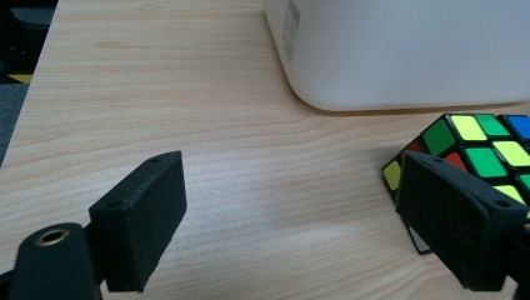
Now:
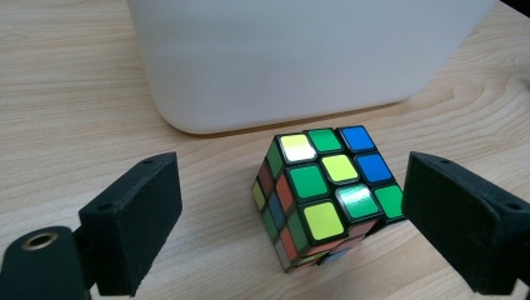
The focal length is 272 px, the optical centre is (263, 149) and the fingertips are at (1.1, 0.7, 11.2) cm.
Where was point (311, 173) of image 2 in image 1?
[486, 154]
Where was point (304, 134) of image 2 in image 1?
[471, 116]
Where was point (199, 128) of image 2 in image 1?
[329, 105]
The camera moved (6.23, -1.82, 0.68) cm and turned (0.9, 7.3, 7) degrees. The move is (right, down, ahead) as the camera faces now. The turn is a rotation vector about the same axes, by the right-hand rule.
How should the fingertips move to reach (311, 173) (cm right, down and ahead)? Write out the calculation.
Match in image 1: (486, 154)
Lens distortion: small
Without the rotation = (486, 154) rotated by (-0.9, -7.3, -7) degrees = (433, 135)
Parallax in x = 433 - 311 = 122 px
Pixels from centre = 433 - 263 = 170 px
Depth = (focal length * move right - pixels from centre * move ahead) / parallax = (272 * 6.23 - 170 * 0.68) / 122 = (1694.56 - 115.6) / 122 = 1578.96 / 122 = 12.9 cm
Right of the camera = (x - centre x) * depth / focal length = (311 - 263) * 12.9 / 272 = 2.3 cm
Down from the camera = (y - centre y) * depth / focal length = (173 - 149) * 12.9 / 272 = 1.1 cm
From the fingertips = (right, down, depth) - fingertips = (2.3, 1.1, 12.9) - (1.1, 0.7, 11.2) = (1.2, 0.4, 1.7) cm
Between the fingers? maybe
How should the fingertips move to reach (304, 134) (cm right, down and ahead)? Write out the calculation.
Match in image 1: (471, 116)
Lens distortion: small
Without the rotation = (471, 116) rotated by (-0.9, -7.3, -7) degrees = (416, 102)
Parallax in x = 416 - 304 = 112 px
Pixels from centre = 416 - 263 = 153 px
Depth = (focal length * move right - pixels from centre * move ahead) / parallax = (272 * 6.23 - 153 * 0.68) / 112 = (1694.56 - 104.04) / 112 = 1590.52 / 112 = 14.2 cm
Right of the camera = (x - centre x) * depth / focal length = (304 - 263) * 14.2 / 272 = 2.1 cm
Down from the camera = (y - centre y) * depth / focal length = (134 - 149) * 14.2 / 272 = -0.8 cm
From the fingertips = (right, down, depth) - fingertips = (2.1, -0.8, 14.2) - (1.1, 0.7, 11.2) = (1.0, -1.5, 3.0) cm
Between the fingers? no
